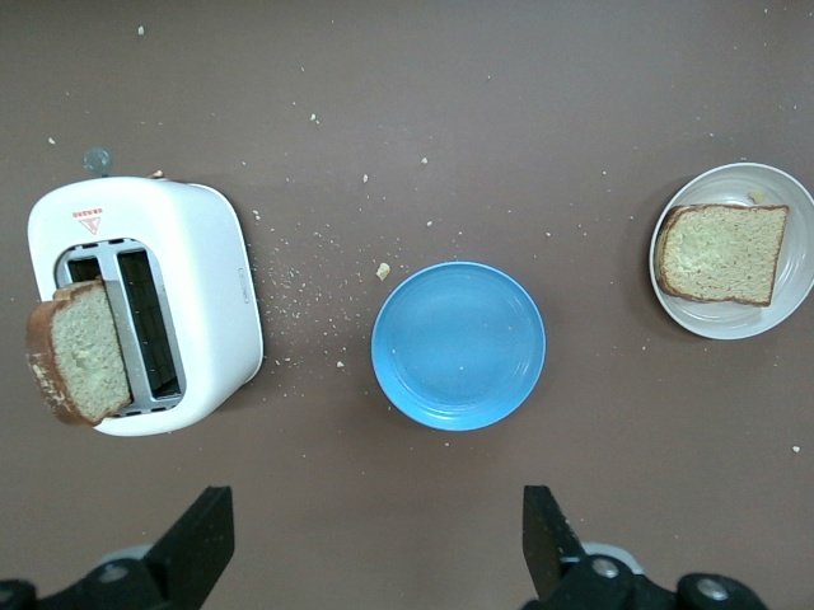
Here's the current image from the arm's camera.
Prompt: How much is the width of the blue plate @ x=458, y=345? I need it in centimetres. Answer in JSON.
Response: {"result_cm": 20.0}

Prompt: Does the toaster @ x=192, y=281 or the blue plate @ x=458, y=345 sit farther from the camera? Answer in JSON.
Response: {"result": "blue plate"}

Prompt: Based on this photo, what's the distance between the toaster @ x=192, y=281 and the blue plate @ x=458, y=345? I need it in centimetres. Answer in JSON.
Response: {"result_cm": 29.8}

